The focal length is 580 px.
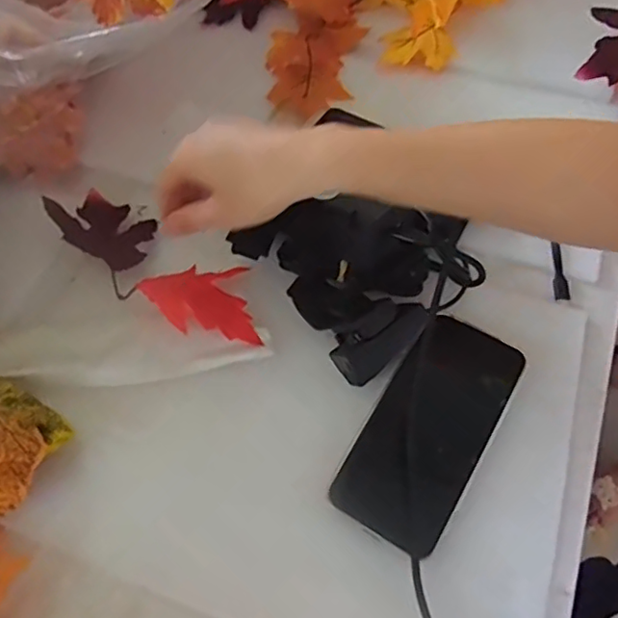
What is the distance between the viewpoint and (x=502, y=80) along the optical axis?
0.567 m

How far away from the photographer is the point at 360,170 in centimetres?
34.0

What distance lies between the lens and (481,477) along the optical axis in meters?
0.374

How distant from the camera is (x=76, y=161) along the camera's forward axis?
20.85 inches

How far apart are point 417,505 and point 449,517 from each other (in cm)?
2.0

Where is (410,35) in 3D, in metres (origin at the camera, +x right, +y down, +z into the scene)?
(0.104, -0.282, 0.596)

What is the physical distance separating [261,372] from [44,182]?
28.5 centimetres

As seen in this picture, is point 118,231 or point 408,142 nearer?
point 408,142

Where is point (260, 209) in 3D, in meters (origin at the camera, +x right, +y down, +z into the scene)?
(-0.030, -0.062, 0.359)

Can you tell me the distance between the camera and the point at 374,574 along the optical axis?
34.5 cm

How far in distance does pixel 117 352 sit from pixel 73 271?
10.5 centimetres

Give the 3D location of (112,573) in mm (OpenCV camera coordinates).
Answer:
(-121, 162, 355)

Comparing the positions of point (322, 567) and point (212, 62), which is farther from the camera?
point (212, 62)

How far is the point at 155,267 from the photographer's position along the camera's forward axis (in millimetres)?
465

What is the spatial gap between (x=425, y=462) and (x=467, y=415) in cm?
4.3

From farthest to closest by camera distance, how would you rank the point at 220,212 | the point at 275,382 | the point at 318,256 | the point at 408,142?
the point at 318,256 > the point at 275,382 > the point at 220,212 > the point at 408,142

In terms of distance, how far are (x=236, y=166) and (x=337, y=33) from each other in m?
0.349

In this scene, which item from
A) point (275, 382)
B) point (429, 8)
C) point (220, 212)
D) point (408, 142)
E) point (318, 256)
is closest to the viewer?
point (408, 142)

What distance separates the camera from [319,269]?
1.463 feet

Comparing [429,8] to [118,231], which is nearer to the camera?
[118,231]

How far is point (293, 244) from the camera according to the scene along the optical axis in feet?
1.477

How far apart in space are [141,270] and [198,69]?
0.906 ft

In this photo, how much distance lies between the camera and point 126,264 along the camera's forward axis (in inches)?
18.10
